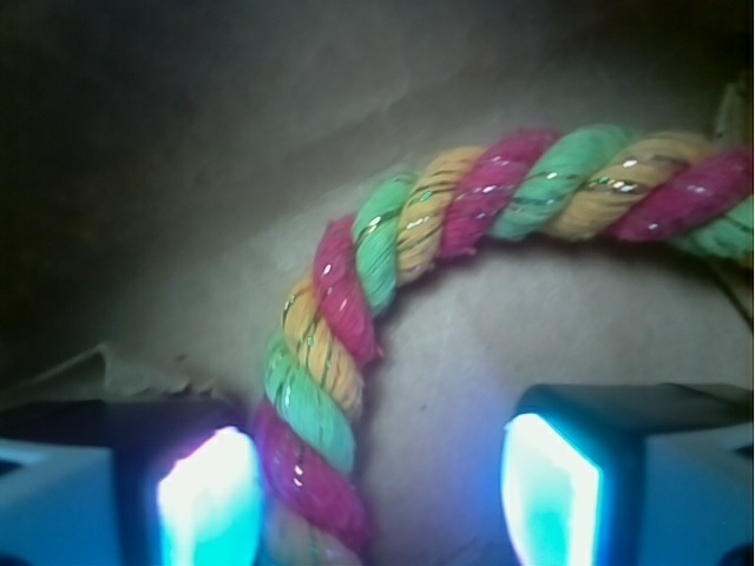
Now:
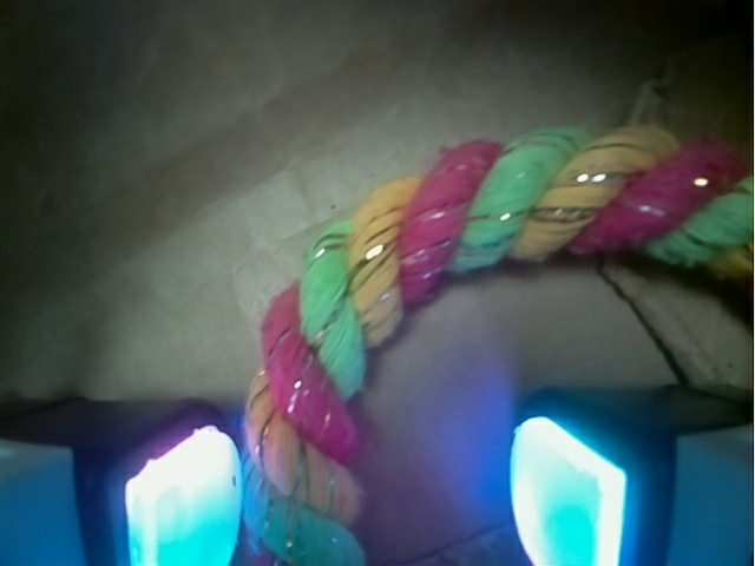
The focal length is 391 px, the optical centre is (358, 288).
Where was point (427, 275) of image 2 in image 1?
moved
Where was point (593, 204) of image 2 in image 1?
[643, 180]
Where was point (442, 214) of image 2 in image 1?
moved
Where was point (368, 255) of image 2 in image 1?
moved
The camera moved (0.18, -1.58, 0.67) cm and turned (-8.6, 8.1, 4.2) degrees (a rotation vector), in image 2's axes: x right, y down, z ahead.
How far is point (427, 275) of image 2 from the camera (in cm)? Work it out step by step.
In image 1: it moved, so can't triangulate
Estimated depth ~ 6.0 cm
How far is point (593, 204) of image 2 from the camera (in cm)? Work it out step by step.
In image 1: (643, 180)
Lens distortion: too large to triangulate
Estimated depth ~ 5.0 cm
